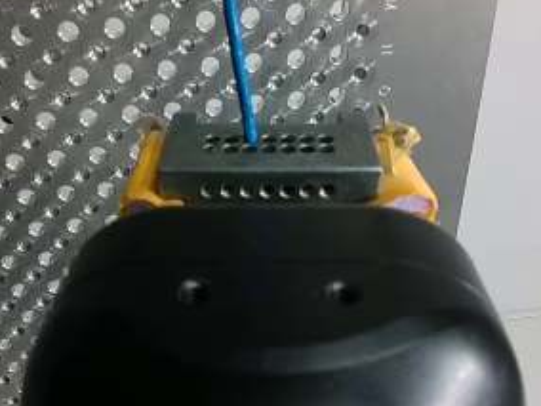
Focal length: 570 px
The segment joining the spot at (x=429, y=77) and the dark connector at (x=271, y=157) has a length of 186 millimeters.
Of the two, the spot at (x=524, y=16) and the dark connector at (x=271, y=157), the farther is the spot at (x=524, y=16).
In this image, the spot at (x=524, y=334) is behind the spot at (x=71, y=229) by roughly 994 millimeters.
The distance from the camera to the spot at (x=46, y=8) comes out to 246 millimeters.
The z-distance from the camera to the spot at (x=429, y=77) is 285 millimeters.
